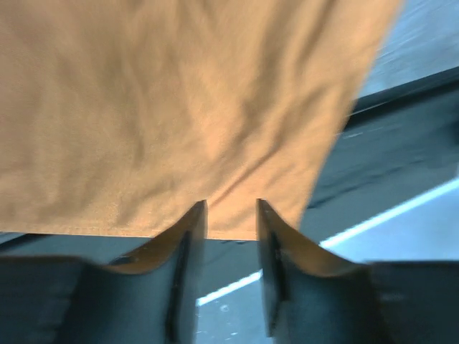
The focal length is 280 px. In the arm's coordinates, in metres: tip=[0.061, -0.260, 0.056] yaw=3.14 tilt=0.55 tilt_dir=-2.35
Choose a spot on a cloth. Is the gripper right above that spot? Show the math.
Cloth: at (145, 109)
Going straight down, the gripper lands at: (202, 169)
Gap right in the image ≈ -0.030 m
Gap up in the image ≈ 0.045 m
Image right, in the arm's axes = (cos(yaw), sin(yaw)) = (cos(3.14), sin(3.14)) = (-1.000, 0.002)
Image up, in the arm's axes = (-sin(yaw), cos(yaw)) = (-0.002, -1.000)
Move = gap right × image right + gap up × image up = -0.030 × (-1.000, 0.002) + 0.045 × (-0.002, -1.000) = (0.030, -0.045) m
New position = tip + move = (0.061, -0.260) + (0.030, -0.045) = (0.091, -0.305) m
Distance to move = √(0.030² + (-0.045)²) = 0.054 m
Lined up (within 0.02 m)? 0.054 ≥ 0.02, so no
